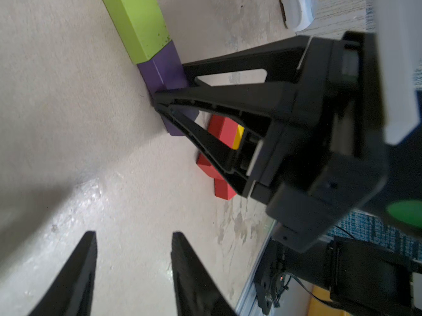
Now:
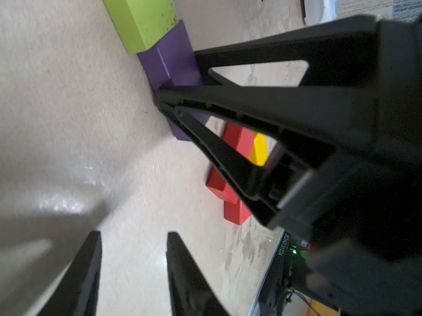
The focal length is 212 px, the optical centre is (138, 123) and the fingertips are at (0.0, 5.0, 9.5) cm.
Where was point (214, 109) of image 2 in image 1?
[197, 104]
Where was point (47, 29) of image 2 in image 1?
[66, 28]
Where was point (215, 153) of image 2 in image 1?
[201, 141]
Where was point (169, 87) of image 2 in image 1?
[163, 90]
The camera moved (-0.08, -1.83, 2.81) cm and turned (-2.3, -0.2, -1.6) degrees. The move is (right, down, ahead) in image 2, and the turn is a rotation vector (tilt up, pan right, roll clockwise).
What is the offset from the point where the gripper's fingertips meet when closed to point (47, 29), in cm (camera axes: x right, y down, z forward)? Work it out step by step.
Match in image 1: (66, 28)
Lens distortion: small
Without the rotation = (66, 28) rotated by (2.3, 0.2, 1.6) degrees = (68, 16)
Disparity in x = 68 − 47 = 21 px
Pixels from centre = 68 − 138 = -70 px
Depth = (focal length × move right − pixels from centre × move ahead) ÷ disparity = (212 × (-0.08) − (-70) × 2.81) ÷ 21 = (-16.96 − (-196.7)) ÷ 21 = 179.74 ÷ 21 = 8.6 cm
Right of the camera ≈ -3.6 cm
Down from the camera ≈ -3.6 cm
Offset = (right, down, depth) − fingertips = (-3.6, -3.6, 8.6) − (0.0, 5.0, 9.5) = (-3.6, -8.6, -0.9) cm
Would closing now pinch that exact spot? no
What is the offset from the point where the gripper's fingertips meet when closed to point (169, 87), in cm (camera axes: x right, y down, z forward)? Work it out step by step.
Match in image 1: (163, 90)
Lens distortion: small
Without the rotation = (163, 90) rotated by (2.3, 0.2, 1.6) degrees = (165, 82)
Disparity in y = 82 − 87 = -5 px, too small to triangulate
Estimated depth ≈ 11.2 cm
Right of the camera = (x − centre x) × depth ÷ focal length = (169 − 138) × 11.2 ÷ 212 = 1.6 cm
Down from the camera = (y − centre y) × depth ÷ focal length = (87 − 123) × 11.2 ÷ 212 = -1.9 cm
Offset = (right, down, depth) − fingertips = (1.6, -1.9, 11.2) − (0.0, 5.0, 9.5) = (1.6, -6.9, 1.7) cm
Would closing now pinch that exact spot? no
